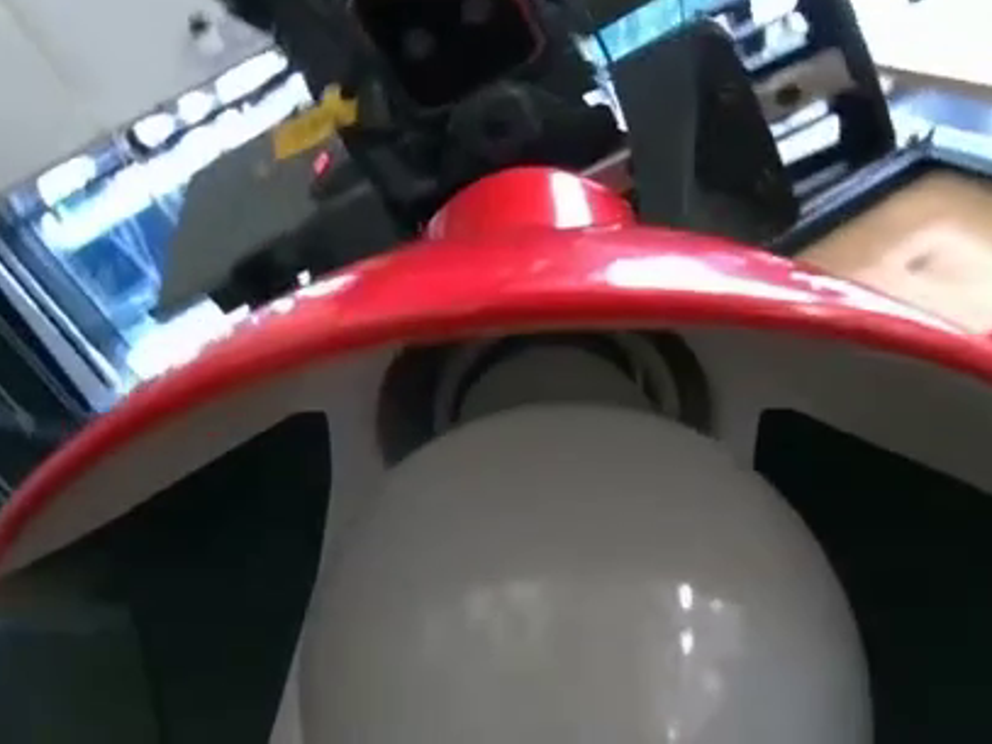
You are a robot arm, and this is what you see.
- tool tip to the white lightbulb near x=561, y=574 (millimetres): 47
